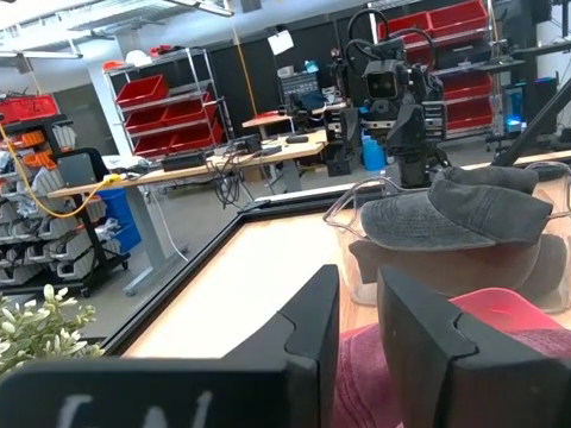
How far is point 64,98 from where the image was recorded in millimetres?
4889

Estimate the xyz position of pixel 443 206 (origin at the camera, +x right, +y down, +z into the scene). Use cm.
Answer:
(15.8, -0.8, 37.2)

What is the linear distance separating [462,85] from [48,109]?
3.323 m

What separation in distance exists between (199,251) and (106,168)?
7.311 feet

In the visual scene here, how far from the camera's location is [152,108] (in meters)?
4.852

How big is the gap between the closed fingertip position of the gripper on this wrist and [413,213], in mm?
301

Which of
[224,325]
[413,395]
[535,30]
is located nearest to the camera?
[413,395]

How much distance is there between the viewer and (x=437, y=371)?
6.3 centimetres

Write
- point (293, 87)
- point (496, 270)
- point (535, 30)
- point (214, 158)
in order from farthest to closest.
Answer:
point (293, 87) > point (535, 30) > point (214, 158) > point (496, 270)

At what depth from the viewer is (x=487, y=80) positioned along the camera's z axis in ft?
11.048

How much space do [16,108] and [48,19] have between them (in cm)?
287.2

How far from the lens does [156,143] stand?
4947 mm

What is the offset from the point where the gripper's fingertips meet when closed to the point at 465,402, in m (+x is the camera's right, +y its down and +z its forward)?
(0.005, 0.007, -0.055)

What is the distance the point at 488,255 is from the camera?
1.139 feet

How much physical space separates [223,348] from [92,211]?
10.227ft

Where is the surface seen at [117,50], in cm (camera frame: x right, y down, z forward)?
(-207.7, -203.4, 501.2)

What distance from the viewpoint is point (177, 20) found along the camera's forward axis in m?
4.797

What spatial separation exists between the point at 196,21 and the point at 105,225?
9.230 ft

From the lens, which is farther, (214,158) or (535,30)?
(535,30)

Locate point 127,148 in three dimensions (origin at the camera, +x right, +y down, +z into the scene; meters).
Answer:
(-1.988, -0.839, 5.118)

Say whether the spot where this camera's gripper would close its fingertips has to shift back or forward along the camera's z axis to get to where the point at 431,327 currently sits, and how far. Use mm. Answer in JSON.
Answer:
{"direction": "back", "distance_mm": 41}

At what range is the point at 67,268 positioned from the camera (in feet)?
10.221

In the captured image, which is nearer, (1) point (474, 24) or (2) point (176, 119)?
(1) point (474, 24)

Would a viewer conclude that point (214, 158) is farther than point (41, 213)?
No

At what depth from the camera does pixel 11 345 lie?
0.172 meters

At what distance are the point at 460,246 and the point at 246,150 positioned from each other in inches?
80.60

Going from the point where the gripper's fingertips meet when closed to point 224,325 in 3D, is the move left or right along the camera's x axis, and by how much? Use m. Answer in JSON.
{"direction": "left", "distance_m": 0.095}
